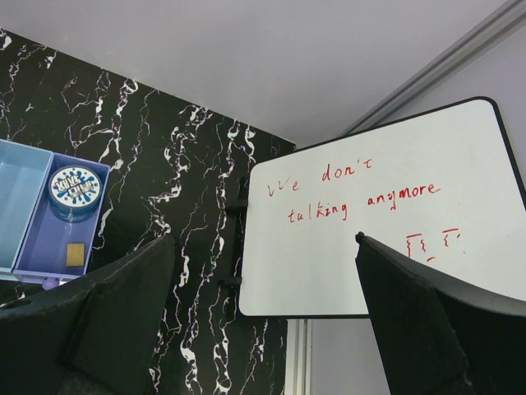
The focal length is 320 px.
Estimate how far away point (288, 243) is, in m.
0.532
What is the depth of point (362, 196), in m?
0.493
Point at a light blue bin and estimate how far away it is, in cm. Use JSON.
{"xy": [25, 164], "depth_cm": 47.2}
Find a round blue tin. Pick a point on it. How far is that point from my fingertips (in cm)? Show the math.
Where the fingertips would meet: at (262, 243), depth ~ 14.9 cm
Round blue tin: at (76, 187), depth ~ 43.8 cm
Forward = object depth - fingertip depth = 43.8 - 14.9 = 28.9 cm
Right of the fingertips ~ -25.9 cm
Down from the fingertips ~ -3.8 cm
Distance = sqrt(forward**2 + right**2 + down**2) = sqrt(28.9**2 + (-25.9)**2 + (-3.8)**2) = 39.0 cm
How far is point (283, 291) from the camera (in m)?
0.501
